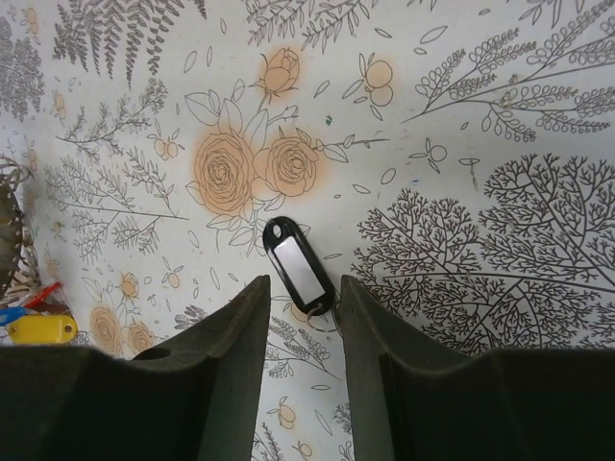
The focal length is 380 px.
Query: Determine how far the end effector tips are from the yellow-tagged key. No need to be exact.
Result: around 0.26m
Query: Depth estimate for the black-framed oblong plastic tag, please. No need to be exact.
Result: around 0.17m
